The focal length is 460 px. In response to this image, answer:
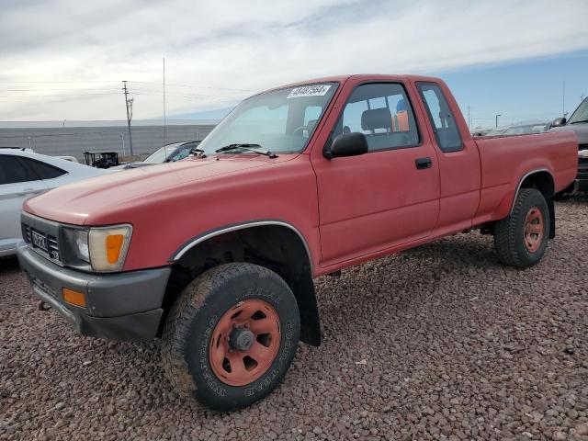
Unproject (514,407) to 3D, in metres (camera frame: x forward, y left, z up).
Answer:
(2.52, -1.21, -1.03)

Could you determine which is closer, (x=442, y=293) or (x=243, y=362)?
(x=243, y=362)

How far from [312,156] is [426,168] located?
3.65 feet

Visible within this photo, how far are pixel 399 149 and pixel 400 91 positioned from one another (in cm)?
59

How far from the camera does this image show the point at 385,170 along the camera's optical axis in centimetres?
330

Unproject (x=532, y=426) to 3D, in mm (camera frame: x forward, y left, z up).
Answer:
(2359, -1229, -1063)

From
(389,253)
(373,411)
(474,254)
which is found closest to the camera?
(373,411)

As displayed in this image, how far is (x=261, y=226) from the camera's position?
2689 mm

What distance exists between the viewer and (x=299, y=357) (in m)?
3.19

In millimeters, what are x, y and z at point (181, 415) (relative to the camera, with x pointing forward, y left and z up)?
(2615, 643, -1115)

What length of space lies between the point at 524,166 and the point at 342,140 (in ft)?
8.36

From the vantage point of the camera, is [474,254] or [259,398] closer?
[259,398]

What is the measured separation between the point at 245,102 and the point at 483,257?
123 inches

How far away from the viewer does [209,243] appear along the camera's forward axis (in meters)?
2.69

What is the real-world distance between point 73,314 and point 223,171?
1129mm

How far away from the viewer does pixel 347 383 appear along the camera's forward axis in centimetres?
286

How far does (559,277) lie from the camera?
14.5ft

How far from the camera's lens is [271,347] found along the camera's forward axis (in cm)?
270

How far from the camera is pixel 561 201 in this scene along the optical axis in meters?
8.67

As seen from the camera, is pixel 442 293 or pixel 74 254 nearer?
pixel 74 254

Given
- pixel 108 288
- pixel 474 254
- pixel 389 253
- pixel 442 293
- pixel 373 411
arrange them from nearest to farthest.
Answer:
pixel 108 288, pixel 373 411, pixel 389 253, pixel 442 293, pixel 474 254

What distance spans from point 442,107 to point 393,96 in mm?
668

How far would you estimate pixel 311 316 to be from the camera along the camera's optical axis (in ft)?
9.69
